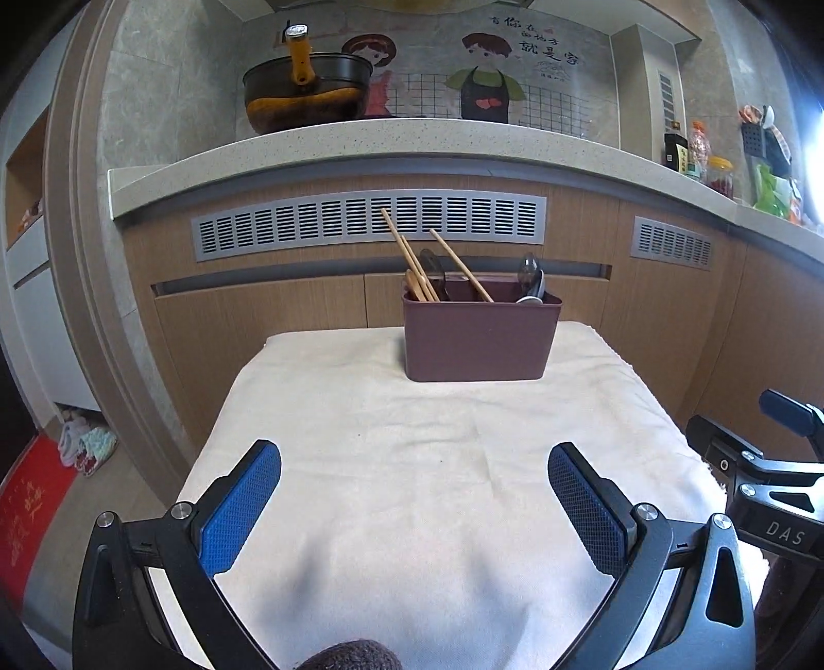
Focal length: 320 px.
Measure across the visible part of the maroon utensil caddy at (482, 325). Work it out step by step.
Actual size ≈ 13.2 cm
Opposite edges: (482, 276), (484, 380)
Size in pixels = √((484 − 482)² + (380 − 276)²) = 104 px
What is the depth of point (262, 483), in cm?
9.6
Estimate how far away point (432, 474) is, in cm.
26.3
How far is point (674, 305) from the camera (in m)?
0.521
